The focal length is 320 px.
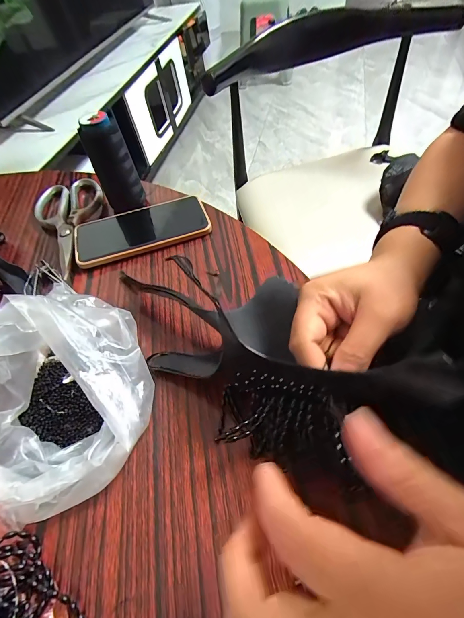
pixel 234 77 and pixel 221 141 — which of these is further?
pixel 221 141

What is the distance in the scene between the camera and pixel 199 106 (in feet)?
8.161

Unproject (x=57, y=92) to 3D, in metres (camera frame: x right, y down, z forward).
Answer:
(-0.657, -0.815, 1.189)

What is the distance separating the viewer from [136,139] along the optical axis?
1.481 meters

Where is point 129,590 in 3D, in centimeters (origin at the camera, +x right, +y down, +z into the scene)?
(-6.3, 17.5, 19.6)

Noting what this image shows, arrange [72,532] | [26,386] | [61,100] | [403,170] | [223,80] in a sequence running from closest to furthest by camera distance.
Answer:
[72,532] → [26,386] → [223,80] → [403,170] → [61,100]

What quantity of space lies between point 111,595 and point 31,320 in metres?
0.191

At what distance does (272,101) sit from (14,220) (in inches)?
97.20

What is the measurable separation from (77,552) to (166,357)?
148 millimetres

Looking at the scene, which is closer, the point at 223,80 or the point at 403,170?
the point at 223,80

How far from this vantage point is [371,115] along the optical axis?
6.576 ft

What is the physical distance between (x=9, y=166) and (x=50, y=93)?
1.007 feet

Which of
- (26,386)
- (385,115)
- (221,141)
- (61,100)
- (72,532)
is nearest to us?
(72,532)

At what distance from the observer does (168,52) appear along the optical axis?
6.447 ft

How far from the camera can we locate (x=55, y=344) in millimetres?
235

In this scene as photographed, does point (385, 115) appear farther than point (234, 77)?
Yes

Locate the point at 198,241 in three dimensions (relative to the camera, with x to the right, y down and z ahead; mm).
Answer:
(-41, -81, 382)

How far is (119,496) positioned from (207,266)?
229 millimetres

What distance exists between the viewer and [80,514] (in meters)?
0.224

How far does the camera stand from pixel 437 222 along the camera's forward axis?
257 millimetres

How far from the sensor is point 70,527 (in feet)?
0.724

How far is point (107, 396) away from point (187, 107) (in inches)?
104.34

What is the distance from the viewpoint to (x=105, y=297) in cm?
34.4
